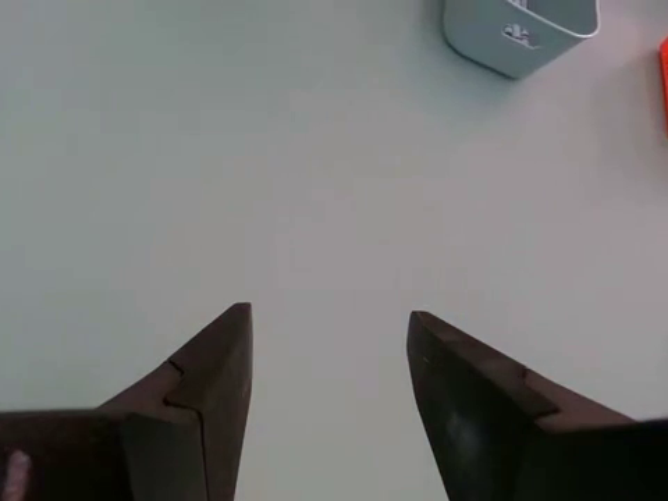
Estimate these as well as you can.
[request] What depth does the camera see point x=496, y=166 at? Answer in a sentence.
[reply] The camera sees point x=496, y=166 at a depth of 350mm.
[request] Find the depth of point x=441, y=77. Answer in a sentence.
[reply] Seen from the camera, point x=441, y=77 lies at a depth of 359mm.
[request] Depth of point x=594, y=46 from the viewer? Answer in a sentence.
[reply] Along the camera's viewing axis, point x=594, y=46 is 461mm out.
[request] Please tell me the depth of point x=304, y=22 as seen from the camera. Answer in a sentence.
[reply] Measured from the camera, point x=304, y=22 is 320mm away.
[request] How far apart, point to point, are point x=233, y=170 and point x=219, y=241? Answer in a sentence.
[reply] Point x=219, y=241 lies at a distance from point x=233, y=170 of about 45mm.
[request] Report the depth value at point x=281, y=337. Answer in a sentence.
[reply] From the lens, point x=281, y=337 is about 237mm away.
